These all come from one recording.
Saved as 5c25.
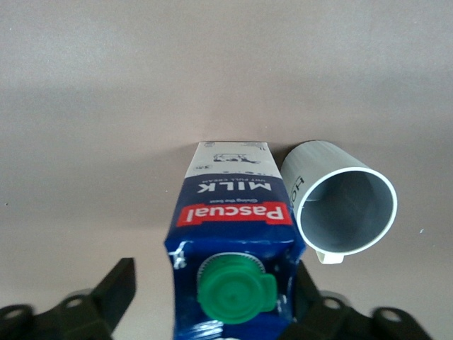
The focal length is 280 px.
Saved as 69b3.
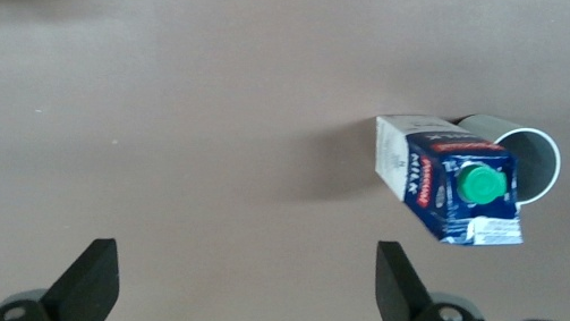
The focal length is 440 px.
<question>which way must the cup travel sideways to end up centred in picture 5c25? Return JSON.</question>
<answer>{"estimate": "left"}</answer>
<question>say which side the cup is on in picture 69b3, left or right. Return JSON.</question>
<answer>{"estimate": "right"}</answer>
